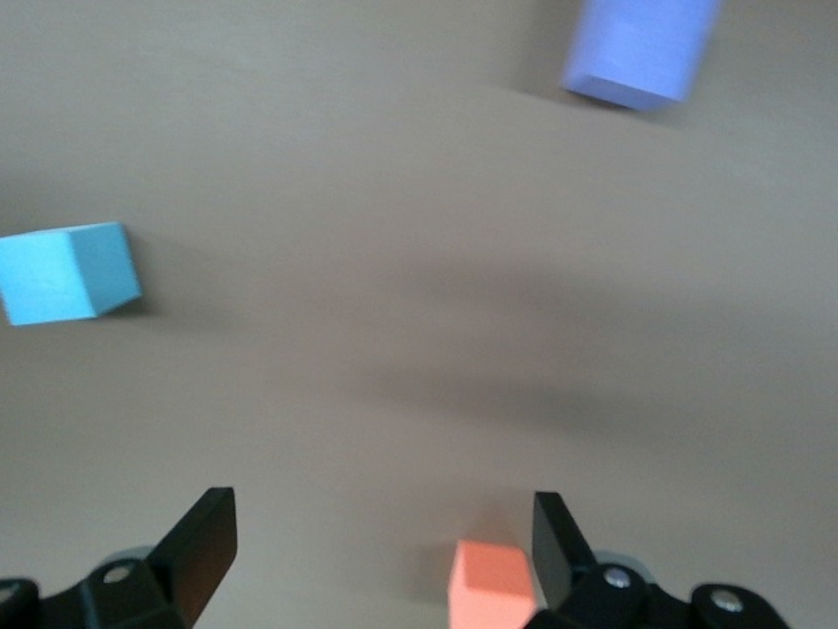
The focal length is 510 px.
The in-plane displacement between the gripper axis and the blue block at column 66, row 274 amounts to 22.9 centimeters left and 6.7 centimeters up.
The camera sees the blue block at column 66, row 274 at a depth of 34.0 centimeters.
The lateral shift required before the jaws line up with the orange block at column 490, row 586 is 7.1 centimeters right.
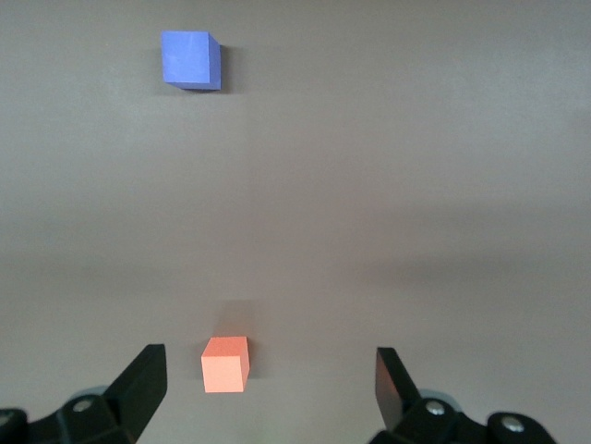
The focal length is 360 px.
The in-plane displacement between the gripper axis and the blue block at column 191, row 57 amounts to 12.0 centimeters left and 23.3 centimeters up.
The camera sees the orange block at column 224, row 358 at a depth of 54.3 centimeters.
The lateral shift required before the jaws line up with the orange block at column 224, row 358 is 9.7 centimeters left.
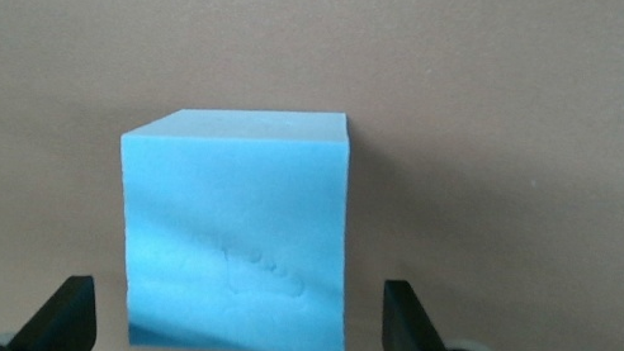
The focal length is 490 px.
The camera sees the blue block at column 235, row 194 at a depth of 12.4 centimeters.
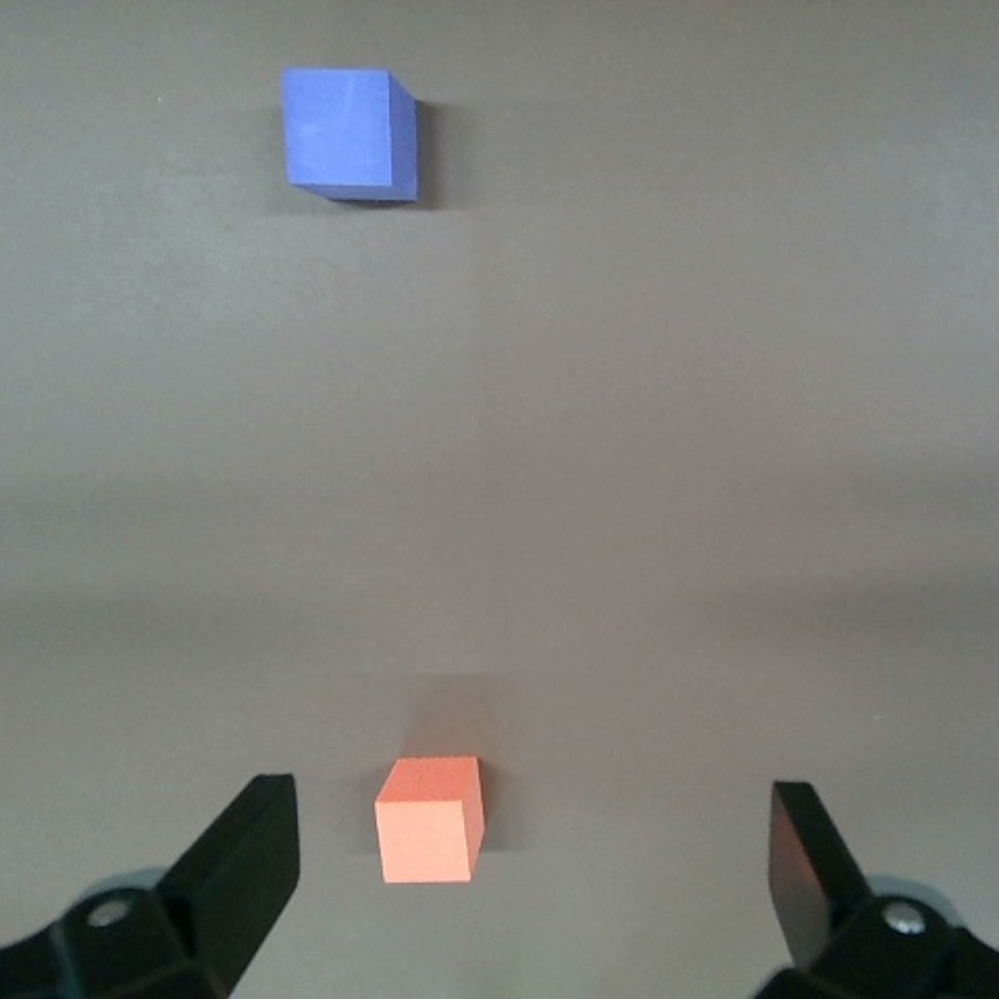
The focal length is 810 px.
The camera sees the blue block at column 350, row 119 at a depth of 44.4 centimeters.
